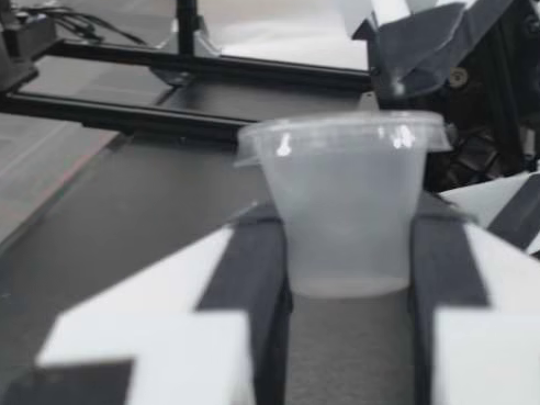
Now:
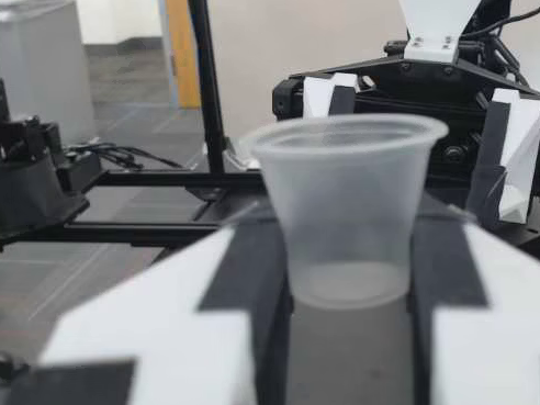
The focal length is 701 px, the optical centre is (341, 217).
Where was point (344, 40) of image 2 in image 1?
out of view
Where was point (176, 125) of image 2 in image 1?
[147, 7]
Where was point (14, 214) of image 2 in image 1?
out of view
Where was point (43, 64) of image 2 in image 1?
out of view
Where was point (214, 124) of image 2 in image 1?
out of view
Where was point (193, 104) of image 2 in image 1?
out of view
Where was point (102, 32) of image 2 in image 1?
out of view
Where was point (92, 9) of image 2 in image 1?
out of view
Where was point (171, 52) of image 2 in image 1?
out of view
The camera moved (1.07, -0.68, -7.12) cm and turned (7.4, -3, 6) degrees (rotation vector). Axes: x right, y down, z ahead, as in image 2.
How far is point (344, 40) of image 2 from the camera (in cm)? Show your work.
Same point in image 1: out of view, so can't triangulate
Depth by eye ≈ 94.4 cm
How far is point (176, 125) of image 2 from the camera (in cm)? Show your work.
Same point in image 1: (147, 7)
Lens distortion: small
Without the rotation = (147, 7) rotated by (-7.4, 3, -6) degrees = (175, 123)
Parallax in y = 123 - 125 = -2 px, too small to triangulate
Depth by eye ≈ 367.7 cm
